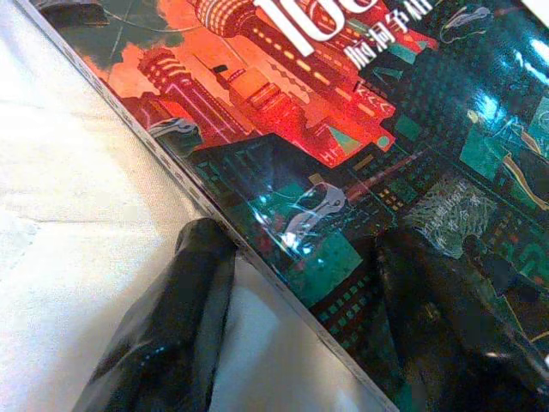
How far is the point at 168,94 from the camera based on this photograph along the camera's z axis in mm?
92

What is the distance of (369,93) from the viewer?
105 millimetres

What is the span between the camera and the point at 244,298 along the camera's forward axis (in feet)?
0.326

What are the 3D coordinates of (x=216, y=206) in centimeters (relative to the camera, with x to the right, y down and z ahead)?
(-1.5, 0.0, 8.9)

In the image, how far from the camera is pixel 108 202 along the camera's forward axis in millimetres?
101

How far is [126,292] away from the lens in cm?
9.5

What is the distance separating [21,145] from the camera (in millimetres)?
98

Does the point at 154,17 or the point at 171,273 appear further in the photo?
the point at 154,17

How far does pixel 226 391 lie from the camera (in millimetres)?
91

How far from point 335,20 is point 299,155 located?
4.4 cm

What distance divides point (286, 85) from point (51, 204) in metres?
0.073

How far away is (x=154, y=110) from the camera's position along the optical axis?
0.091 meters

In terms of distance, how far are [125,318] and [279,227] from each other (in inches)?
1.63

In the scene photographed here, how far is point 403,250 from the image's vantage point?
0.268ft

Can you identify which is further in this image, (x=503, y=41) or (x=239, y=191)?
(x=503, y=41)

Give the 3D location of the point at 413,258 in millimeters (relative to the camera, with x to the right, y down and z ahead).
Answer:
(30, 11, 77)

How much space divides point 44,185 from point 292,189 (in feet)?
0.227

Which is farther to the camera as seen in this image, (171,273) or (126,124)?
(126,124)

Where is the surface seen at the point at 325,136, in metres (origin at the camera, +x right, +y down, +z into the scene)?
(0.014, -0.020, 0.099)

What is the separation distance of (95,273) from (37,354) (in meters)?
0.022

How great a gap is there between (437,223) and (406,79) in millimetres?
45
